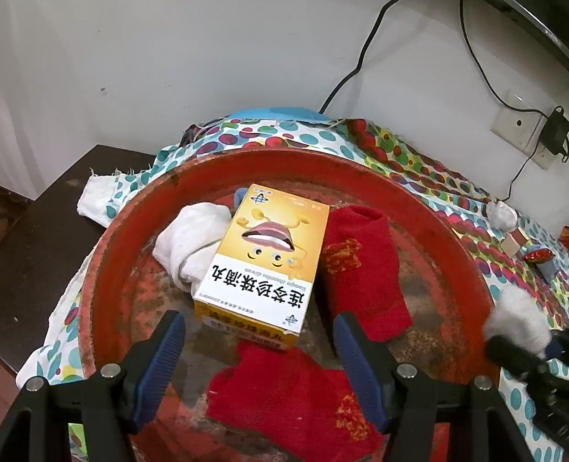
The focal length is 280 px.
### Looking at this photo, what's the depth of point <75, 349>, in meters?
about 0.137m

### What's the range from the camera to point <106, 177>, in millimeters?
about 456mm

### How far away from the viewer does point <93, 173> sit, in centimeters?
about 45.6cm

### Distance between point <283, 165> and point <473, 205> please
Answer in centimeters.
about 31.4cm

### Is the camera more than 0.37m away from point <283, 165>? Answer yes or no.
no

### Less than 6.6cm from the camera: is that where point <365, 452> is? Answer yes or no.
no

